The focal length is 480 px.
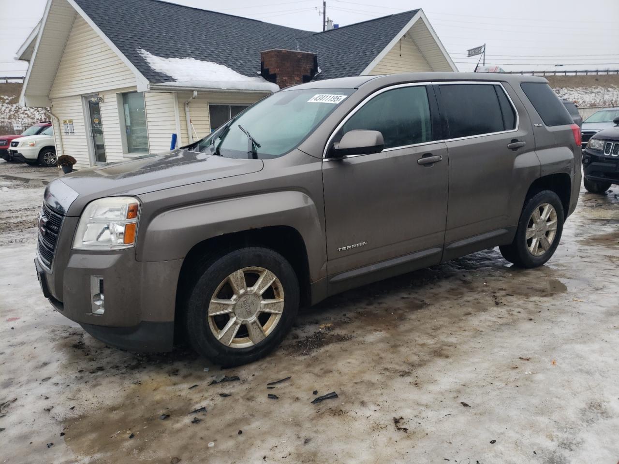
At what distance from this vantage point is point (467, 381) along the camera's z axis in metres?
3.03

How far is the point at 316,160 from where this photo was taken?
3414 millimetres

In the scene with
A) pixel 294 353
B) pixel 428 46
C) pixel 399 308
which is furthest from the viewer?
pixel 428 46

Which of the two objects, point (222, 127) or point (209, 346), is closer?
point (209, 346)

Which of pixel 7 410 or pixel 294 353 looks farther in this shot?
pixel 294 353

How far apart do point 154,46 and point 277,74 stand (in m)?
3.62

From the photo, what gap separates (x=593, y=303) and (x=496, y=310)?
855 millimetres

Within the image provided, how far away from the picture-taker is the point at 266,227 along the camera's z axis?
3250mm

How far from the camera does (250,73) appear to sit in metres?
14.9

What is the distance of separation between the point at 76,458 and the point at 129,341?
714 millimetres

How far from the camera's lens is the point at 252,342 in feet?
10.8

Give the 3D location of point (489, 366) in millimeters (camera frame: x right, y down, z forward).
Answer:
(1183, 887, 3191)

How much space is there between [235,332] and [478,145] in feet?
8.71

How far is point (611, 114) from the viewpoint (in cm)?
1694

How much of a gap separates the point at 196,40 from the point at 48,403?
14.3 m

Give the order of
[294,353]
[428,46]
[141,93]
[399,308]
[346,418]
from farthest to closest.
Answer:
[428,46]
[141,93]
[399,308]
[294,353]
[346,418]

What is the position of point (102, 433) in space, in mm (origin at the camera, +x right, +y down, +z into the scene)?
(-1133, 1106, 2656)

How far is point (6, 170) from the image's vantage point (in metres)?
17.9

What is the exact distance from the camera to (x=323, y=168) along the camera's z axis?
3428 mm

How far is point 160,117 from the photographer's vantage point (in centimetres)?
1388

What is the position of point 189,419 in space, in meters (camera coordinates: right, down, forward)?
(-0.68, 1.07, 2.75)

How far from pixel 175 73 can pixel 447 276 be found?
10418 millimetres

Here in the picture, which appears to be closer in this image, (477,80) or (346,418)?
(346,418)
